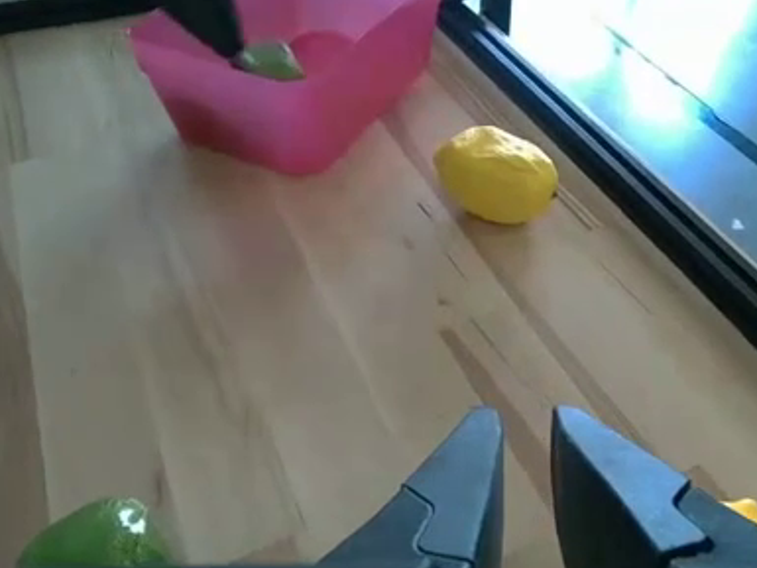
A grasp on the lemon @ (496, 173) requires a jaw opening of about five centimetres.
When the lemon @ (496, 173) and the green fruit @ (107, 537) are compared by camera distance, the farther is the lemon.
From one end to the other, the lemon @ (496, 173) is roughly seven centimetres.
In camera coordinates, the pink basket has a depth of forty-nine centimetres.
